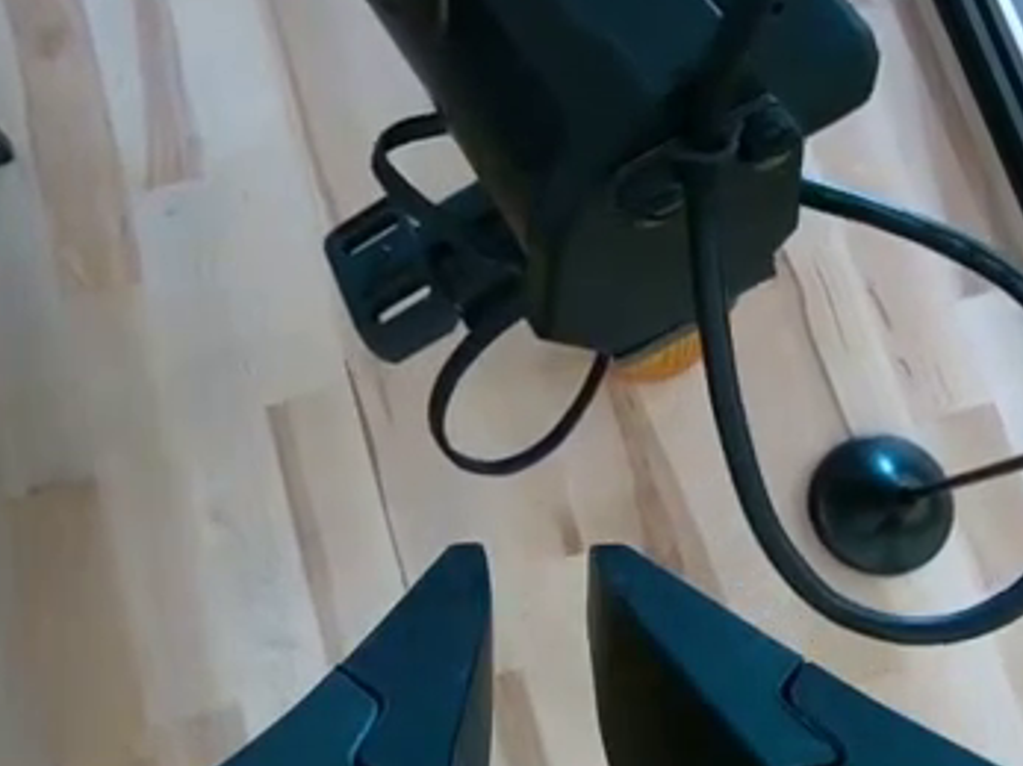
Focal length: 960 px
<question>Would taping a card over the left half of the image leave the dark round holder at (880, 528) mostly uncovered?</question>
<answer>yes</answer>
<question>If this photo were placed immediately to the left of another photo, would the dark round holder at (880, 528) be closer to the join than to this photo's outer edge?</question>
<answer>yes</answer>
